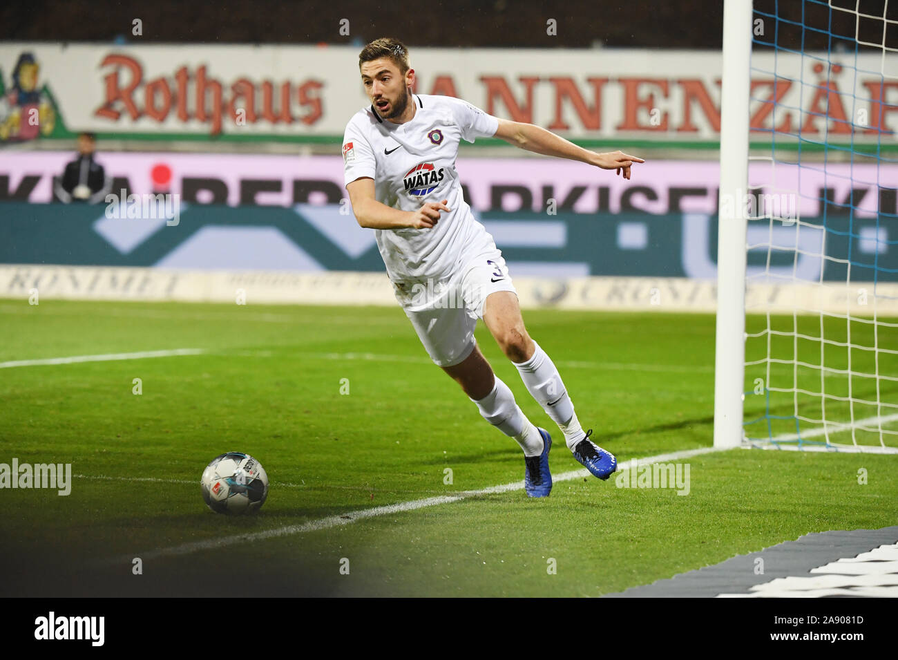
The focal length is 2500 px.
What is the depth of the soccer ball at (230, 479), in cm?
1048.4
